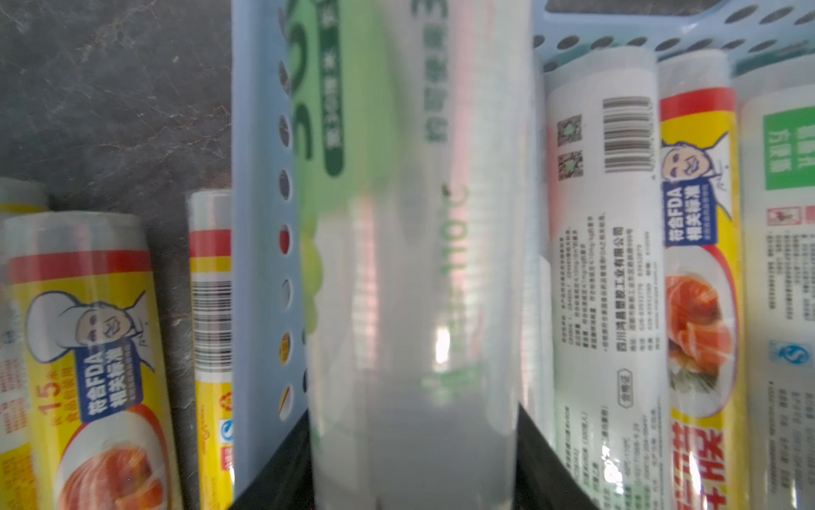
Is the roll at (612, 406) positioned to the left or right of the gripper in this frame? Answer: right
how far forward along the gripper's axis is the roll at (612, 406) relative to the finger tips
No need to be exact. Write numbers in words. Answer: one centimetre
